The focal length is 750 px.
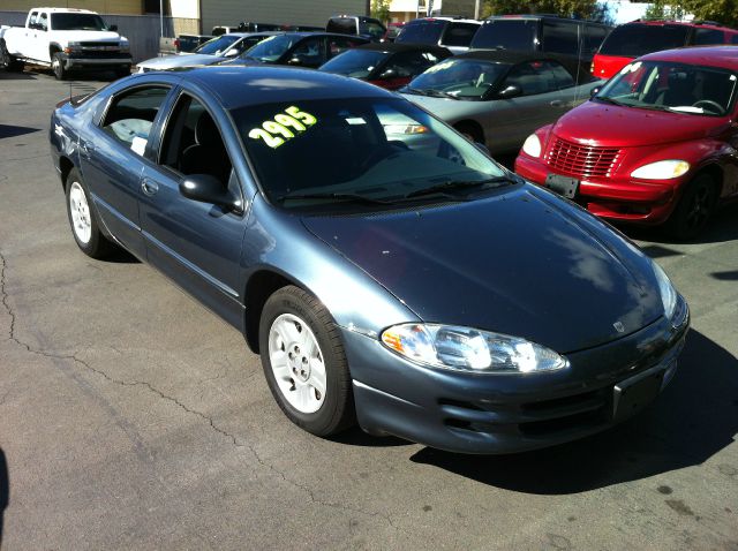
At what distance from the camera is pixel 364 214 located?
139 inches

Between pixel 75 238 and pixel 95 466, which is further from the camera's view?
pixel 75 238

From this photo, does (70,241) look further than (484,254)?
Yes

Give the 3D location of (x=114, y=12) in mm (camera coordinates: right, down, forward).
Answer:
(-13180, -13658, 38875)

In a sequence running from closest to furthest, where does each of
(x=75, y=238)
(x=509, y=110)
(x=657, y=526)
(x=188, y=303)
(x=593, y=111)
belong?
(x=657, y=526) < (x=188, y=303) < (x=75, y=238) < (x=593, y=111) < (x=509, y=110)

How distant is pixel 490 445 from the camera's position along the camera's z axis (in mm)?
2885

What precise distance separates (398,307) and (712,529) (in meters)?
1.44

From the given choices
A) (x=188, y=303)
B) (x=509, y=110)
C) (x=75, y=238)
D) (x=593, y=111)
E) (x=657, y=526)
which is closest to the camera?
(x=657, y=526)

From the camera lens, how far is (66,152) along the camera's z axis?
5.59m

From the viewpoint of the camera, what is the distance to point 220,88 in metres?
4.18

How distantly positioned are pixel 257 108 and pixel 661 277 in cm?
224

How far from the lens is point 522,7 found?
4262 centimetres

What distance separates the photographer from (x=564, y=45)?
1357cm

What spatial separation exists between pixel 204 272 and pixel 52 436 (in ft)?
3.57

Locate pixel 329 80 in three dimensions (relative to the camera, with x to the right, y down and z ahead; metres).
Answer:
(-0.24, -1.18, 4.53)

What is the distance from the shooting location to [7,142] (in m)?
10.9

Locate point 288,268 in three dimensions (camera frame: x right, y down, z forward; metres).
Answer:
(-0.35, -0.03, 3.31)

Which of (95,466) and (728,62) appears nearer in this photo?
(95,466)

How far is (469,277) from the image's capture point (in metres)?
3.13

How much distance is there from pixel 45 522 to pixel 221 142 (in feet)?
6.84

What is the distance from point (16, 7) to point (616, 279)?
38075 millimetres

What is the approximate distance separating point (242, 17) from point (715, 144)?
1369 inches

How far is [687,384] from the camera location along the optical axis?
388 cm
